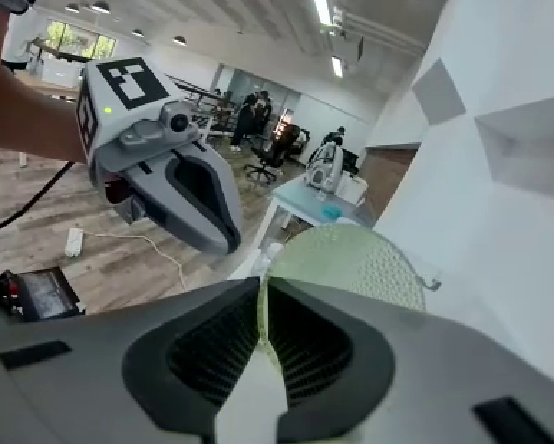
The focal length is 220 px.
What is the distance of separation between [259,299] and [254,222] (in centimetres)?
241.1

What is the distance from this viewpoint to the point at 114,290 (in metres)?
1.079

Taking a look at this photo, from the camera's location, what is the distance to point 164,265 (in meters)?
1.427

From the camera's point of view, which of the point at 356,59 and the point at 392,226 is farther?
the point at 356,59

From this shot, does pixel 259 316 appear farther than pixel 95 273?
No

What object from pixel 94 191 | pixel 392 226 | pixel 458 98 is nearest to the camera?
pixel 458 98

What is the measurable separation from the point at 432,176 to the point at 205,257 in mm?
1574

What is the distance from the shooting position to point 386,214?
41.86 inches

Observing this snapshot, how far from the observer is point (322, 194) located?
1657mm

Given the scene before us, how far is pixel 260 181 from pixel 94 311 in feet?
10.263

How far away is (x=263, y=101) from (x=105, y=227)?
4.055 m

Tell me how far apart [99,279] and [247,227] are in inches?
58.59

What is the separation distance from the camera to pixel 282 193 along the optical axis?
140.5 cm

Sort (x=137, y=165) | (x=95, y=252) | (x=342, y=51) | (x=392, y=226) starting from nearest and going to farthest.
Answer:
(x=137, y=165)
(x=392, y=226)
(x=95, y=252)
(x=342, y=51)

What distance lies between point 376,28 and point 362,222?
2.396 m

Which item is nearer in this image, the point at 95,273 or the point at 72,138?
the point at 72,138

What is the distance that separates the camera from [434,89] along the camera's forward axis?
2.128 ft

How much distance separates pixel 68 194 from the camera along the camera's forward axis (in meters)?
1.358

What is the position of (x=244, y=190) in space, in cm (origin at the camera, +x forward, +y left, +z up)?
(315.3, 48.0, 46.3)

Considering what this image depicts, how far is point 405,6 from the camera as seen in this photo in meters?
1.583

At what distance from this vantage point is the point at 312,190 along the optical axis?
1769 mm

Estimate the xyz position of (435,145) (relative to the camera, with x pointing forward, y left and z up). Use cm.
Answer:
(73.9, -65.6, 28.4)

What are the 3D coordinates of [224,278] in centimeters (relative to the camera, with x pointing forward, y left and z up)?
(160.6, 38.8, -42.8)
